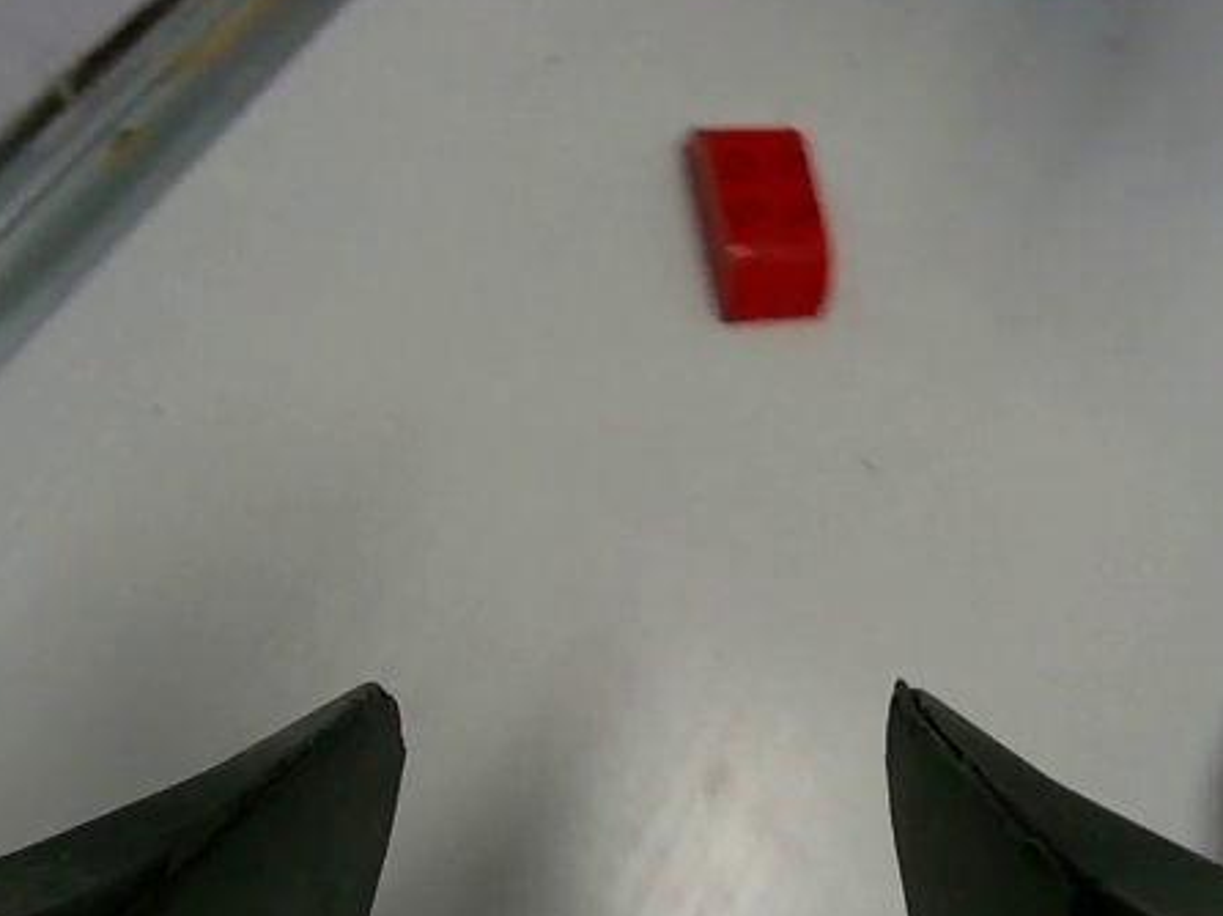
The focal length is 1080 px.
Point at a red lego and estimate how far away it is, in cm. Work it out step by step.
Location: (760, 220)
Edge pixels: (744, 129), (782, 318)
Span in the image = sqrt((782 - 744)**2 + (318 - 129)**2) = 193 px
Physical span ~ 5.6 cm
Distance = focal length * physical span / span in the image = 1080 * 5.6 / 193 = 31.3 cm
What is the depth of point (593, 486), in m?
0.29
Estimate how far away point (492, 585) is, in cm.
28.2
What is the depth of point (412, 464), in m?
0.28
